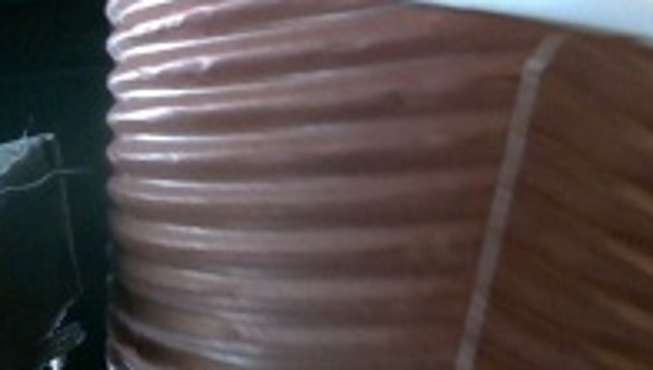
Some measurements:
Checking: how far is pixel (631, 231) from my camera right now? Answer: 6.1 cm
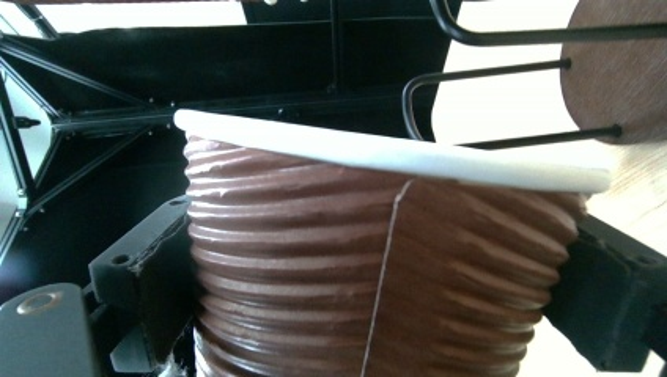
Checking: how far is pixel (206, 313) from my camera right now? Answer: 7.0 cm
